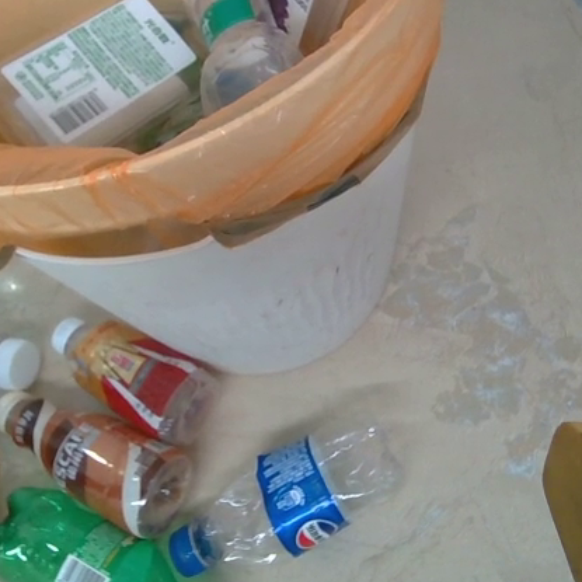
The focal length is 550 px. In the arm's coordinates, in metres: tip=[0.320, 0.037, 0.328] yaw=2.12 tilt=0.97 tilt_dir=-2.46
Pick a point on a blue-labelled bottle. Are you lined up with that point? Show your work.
Blue-labelled bottle: pixel (283, 498)
Where the gripper would land if it went straight down: (361, 520)
Gap right in the picture: about -0.044 m
Gap up in the picture: about 0.011 m
Picture right, in the arm's axes = (cos(yaw), sin(yaw)) = (cos(2.12), sin(2.12)) = (-0.522, 0.853)
Picture up, in the arm's axes = (-sin(yaw), cos(yaw)) = (-0.853, -0.522)
Move = gap right * picture right + gap up * picture up = -0.044 * (-0.522, 0.853) + 0.011 * (-0.853, -0.522) = (0.014, -0.043) m
New position = tip + move = (0.320, 0.037) + (0.014, -0.043) = (0.334, -0.006) m
Distance to move = sqrt(0.014^2 + (-0.043)^2) = 0.045 m
Lined up (within 0.02 m)? 0.045 >= 0.02, so no
